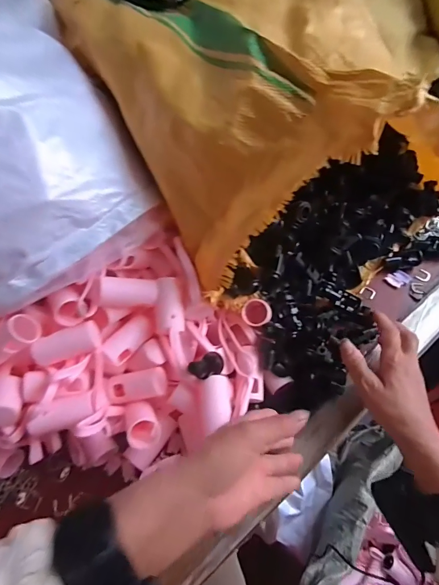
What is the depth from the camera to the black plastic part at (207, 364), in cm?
35.0
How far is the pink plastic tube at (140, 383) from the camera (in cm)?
37.6
